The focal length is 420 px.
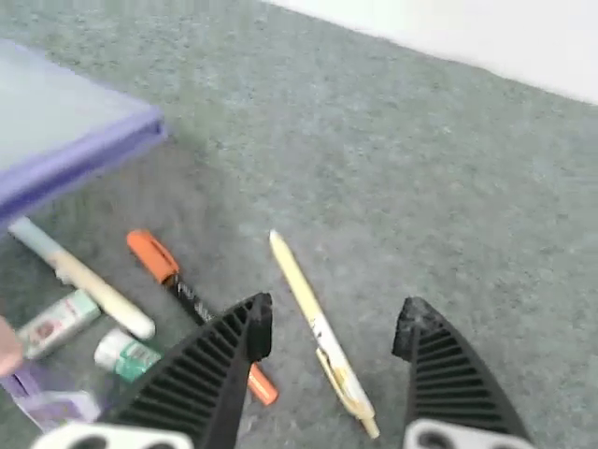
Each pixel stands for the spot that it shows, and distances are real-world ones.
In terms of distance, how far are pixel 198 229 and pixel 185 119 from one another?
108 millimetres

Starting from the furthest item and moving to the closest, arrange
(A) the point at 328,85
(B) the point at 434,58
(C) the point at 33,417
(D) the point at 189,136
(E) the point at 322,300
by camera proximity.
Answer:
(B) the point at 434,58 → (A) the point at 328,85 → (D) the point at 189,136 → (E) the point at 322,300 → (C) the point at 33,417

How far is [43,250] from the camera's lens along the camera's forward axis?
0.266 metres

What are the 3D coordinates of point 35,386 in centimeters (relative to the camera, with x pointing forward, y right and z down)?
(23.3, -15.1, 9.0)

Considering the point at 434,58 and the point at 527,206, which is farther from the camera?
the point at 434,58

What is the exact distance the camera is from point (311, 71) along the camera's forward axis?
0.410 meters

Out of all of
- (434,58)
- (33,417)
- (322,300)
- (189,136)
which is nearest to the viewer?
(33,417)

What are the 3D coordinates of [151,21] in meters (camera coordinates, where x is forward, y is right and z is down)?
(0.412, -0.152, -0.198)

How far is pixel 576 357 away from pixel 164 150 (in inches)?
13.26

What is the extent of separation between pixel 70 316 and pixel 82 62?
9.47 inches

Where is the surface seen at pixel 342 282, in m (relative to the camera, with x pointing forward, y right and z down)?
(0.297, 0.024, 0.040)

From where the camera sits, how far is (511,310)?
0.305m

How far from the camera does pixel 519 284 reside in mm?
317

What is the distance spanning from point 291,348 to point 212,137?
0.599 feet

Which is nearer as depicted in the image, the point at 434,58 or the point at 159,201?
the point at 159,201

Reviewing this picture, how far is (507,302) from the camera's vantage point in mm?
308

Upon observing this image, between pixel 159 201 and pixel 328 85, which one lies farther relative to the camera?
pixel 328 85

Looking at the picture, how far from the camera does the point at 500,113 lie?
16.53 inches

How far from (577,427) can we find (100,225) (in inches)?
13.40

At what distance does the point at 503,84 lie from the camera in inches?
17.55

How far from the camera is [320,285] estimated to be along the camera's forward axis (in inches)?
11.52

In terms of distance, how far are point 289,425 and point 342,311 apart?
0.078 meters

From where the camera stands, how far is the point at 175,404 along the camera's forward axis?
0.083m
